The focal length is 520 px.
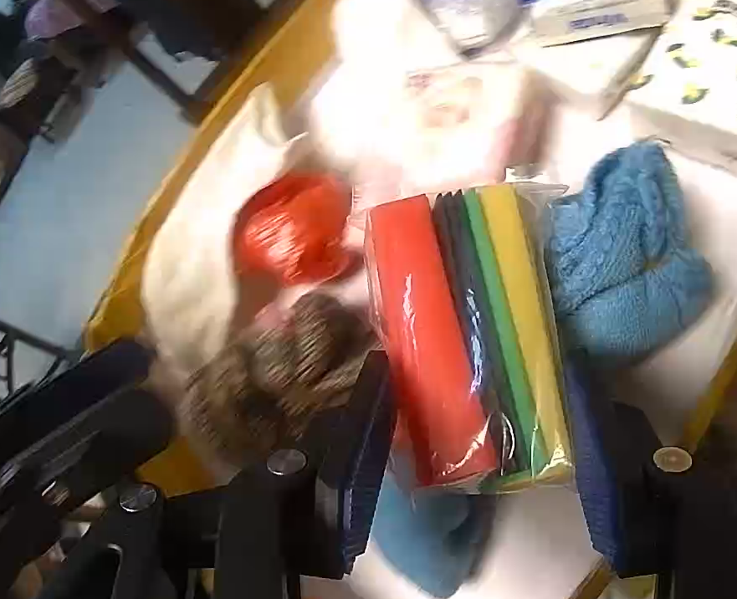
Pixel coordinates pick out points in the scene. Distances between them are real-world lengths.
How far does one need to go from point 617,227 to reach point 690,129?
0.055 metres

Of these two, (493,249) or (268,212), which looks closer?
(493,249)

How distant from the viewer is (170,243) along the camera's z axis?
244mm

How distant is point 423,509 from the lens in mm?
141

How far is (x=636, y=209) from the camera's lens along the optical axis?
13.0 cm

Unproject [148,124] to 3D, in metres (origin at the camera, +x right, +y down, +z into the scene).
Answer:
(-1.129, -0.812, 2.308)

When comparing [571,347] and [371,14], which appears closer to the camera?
[571,347]

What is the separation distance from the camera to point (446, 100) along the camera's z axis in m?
0.190

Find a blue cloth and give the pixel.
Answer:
(625, 263)

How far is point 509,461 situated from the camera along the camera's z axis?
4.88 inches

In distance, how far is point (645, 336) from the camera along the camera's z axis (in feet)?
0.420

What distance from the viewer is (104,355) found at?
140 millimetres

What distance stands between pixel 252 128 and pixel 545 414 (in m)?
0.196

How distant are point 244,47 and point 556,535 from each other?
101.0 cm

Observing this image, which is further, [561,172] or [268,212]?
[268,212]

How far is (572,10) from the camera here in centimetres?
16.8

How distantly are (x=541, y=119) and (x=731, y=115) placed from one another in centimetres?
7.8

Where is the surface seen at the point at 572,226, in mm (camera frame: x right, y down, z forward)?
(59, -21, 141)
